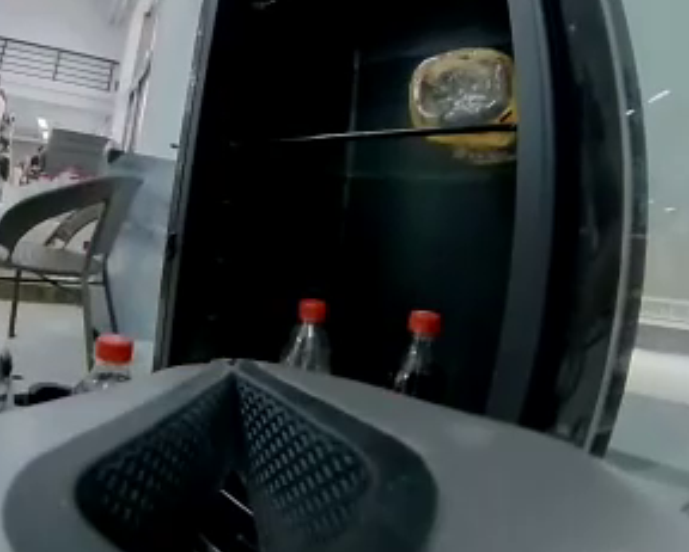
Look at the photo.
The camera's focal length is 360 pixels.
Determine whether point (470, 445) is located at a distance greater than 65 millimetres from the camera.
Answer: yes
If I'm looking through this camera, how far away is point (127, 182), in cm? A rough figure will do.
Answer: 92
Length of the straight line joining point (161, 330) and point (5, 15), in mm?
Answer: 4790
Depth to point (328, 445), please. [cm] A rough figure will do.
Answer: 9
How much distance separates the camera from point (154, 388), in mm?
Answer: 89
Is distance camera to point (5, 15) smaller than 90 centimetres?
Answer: no
